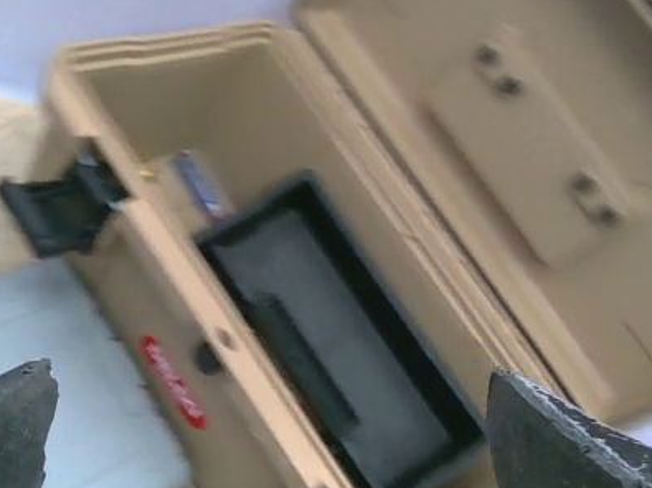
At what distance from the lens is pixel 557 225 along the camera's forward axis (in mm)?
559

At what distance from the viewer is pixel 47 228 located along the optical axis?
0.43 m

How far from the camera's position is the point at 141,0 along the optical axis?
1.993 feet

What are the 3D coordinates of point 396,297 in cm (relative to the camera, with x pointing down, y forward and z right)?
(4.6, 61.1, 6.1)

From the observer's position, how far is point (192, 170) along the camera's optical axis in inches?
27.43

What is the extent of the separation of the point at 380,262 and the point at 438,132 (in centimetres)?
12.1

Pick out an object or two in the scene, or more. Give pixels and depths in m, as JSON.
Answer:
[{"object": "flat case", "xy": [101, 431], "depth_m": 0.481}, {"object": "tray", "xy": [342, 356], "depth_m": 0.619}, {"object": "open toolbox", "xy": [162, 109], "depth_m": 0.593}]

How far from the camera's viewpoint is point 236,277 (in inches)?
23.67

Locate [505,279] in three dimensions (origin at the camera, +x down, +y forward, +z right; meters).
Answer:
(0.030, 0.594, 0.150)

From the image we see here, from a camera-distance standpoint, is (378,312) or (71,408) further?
(378,312)

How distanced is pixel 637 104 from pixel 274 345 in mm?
324

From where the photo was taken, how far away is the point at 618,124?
0.52 meters

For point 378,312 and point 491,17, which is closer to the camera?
point 491,17

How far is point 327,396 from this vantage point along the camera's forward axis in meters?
0.56

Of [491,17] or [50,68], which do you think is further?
[491,17]

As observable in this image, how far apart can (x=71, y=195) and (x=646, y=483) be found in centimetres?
43.1

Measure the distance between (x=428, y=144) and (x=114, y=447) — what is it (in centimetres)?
34.8

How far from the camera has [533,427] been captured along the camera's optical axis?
11.6 cm
